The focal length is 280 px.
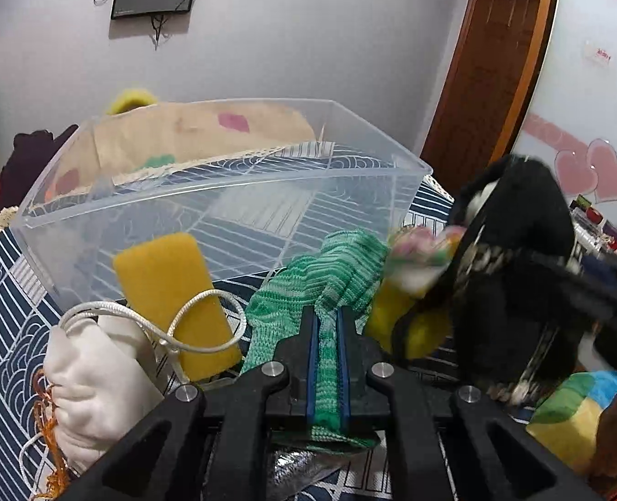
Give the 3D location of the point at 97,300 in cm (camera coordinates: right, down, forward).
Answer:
(-13.1, 3.1, 13.6)

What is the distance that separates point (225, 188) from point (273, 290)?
5.2 cm

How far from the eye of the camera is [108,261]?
12.1 centimetres

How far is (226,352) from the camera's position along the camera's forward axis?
11.6 centimetres

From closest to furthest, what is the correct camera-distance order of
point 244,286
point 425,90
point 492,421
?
point 492,421 < point 244,286 < point 425,90

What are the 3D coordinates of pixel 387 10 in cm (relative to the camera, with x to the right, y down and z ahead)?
(47.2, -153.7, 124.7)

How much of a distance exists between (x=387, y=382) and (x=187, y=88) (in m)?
1.532

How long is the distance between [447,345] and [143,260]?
0.169 metres

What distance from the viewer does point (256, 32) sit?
1.107 m

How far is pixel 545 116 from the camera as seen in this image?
777mm

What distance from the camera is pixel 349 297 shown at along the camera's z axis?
0.121m

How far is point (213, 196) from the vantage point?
0.123m

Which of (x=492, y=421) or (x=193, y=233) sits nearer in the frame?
(x=492, y=421)

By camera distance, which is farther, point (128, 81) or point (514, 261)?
point (128, 81)

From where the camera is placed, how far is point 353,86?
5.178ft

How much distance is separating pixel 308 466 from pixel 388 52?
2.055m

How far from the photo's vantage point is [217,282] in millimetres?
167

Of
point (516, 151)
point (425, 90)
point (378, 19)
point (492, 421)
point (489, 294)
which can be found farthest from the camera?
point (425, 90)

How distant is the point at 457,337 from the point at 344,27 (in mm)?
1791

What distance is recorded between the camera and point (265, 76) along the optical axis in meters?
1.313

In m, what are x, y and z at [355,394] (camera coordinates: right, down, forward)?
(0.013, 0.040, 0.070)

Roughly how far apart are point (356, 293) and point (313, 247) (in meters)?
0.065
